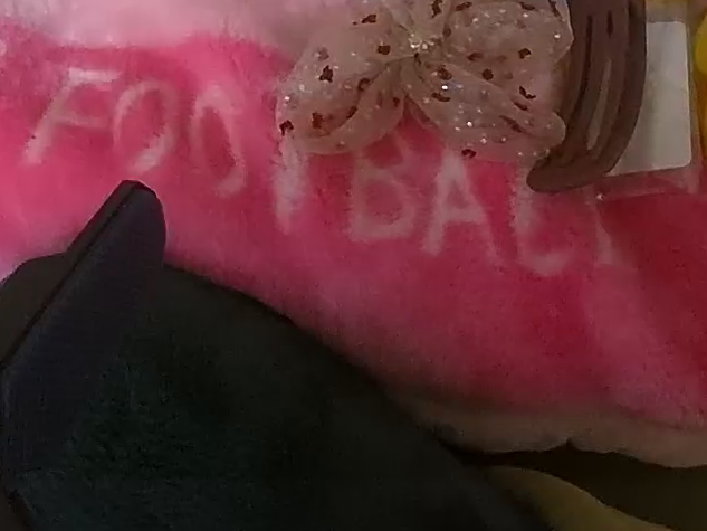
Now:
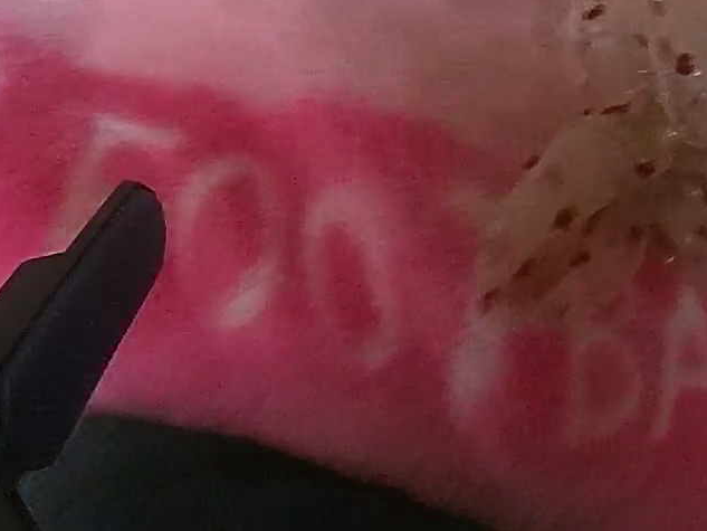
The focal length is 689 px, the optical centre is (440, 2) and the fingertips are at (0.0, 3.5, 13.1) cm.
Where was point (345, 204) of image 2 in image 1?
[214, 96]
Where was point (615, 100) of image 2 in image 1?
[369, 15]
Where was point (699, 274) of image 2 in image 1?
[451, 135]
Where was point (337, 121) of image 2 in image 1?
[212, 48]
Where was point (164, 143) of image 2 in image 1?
[108, 79]
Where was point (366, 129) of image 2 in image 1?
[229, 51]
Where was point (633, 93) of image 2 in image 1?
[373, 6]
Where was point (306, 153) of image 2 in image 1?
[192, 69]
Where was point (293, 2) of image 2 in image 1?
out of view
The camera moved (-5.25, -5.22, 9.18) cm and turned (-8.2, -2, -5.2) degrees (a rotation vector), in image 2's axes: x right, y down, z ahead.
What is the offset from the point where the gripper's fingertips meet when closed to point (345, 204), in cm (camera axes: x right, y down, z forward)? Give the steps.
Match in image 1: (214, 96)
Lens distortion: small
With the camera's turn undone = (214, 96) rotated by (8.2, 2, 5.2) degrees = (239, -23)
Disparity in y = -23 - 204 = -227 px
Pixels from centre = -23 - 2 = -25 px
Depth = (focal length * move down - pixels from centre * move ahead) / disparity = (689 * (-5.22) - (-25) * 9.18) / (-227) = (-3596.58 - (-229.5)) / (-227) = -3367.08 / (-227) = 14.8 cm
Right of the camera ≈ -2.1 cm
Down from the camera ≈ 4.5 cm
From the fingertips = (right, down, depth) - fingertips = (-2.1, 4.5, 14.8) - (0.0, 3.5, 13.1) = (-2.1, 1.0, 1.7) cm
Would the fingertips close on that exact spot? maybe
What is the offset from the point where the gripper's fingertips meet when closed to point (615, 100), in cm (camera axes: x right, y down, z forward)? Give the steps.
Match in image 1: (369, 15)
Lens distortion: small
With the camera's turn undone = (369, 15) rotated by (8.2, 2, 5.2) degrees = (396, -89)
Disparity in x = 396 - 615 = -219 px
Pixels from centre = 396 - 440 = -44 px
Depth = (focal length * move right - pixels from centre * move ahead) / disparity = (689 * (-5.25) - (-44) * 9.18) / (-219) = (-3617.25 - (-403.92)) / (-219) = -3213.33 / (-219) = 14.7 cm
Right of the camera ≈ 3.9 cm
Down from the camera ≈ 2.1 cm
From the fingertips = (right, down, depth) - fingertips = (3.9, 2.1, 14.7) - (0.0, 3.5, 13.1) = (3.9, -1.4, 1.6) cm
Would the fingertips close on that exact spot? no
